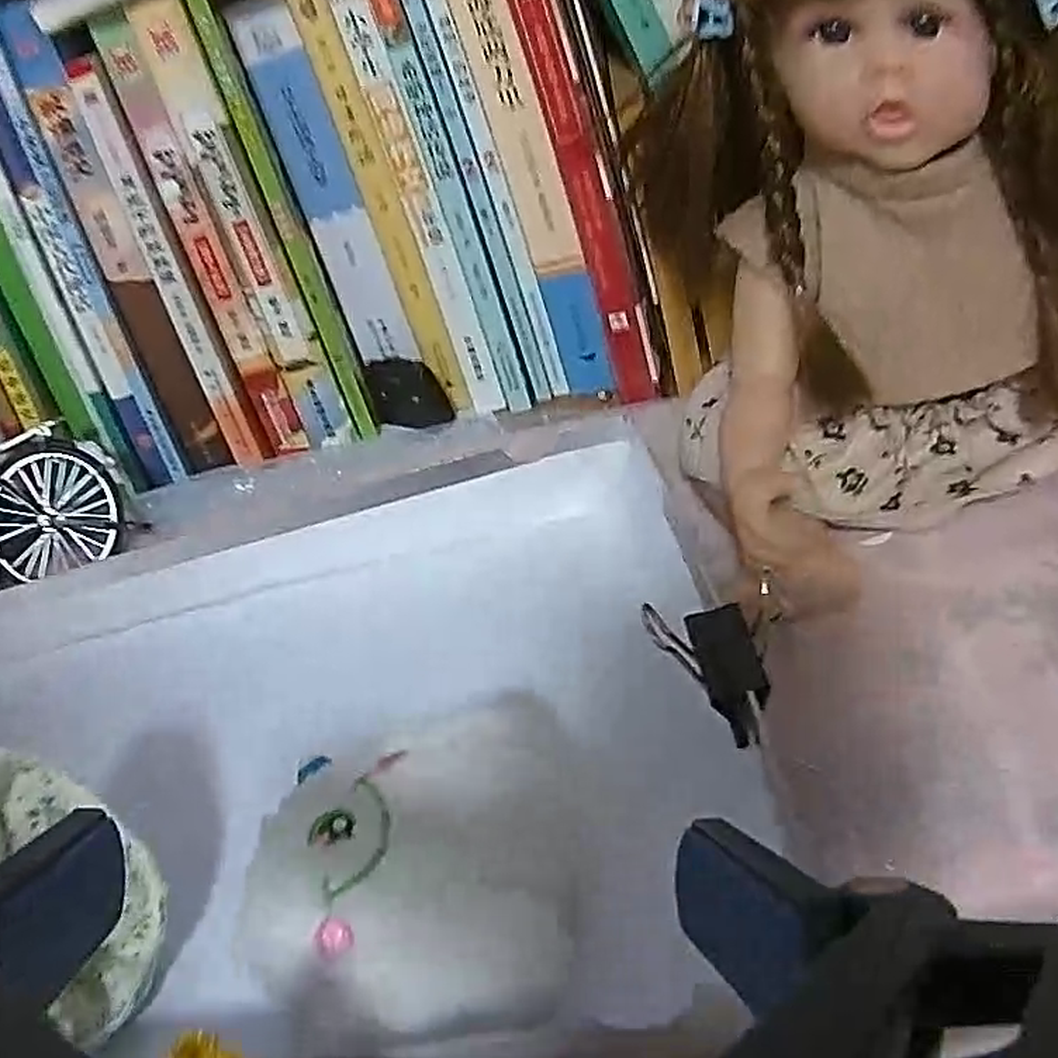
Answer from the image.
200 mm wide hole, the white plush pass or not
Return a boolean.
True
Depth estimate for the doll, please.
283 mm.
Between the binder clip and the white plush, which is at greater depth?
The binder clip.
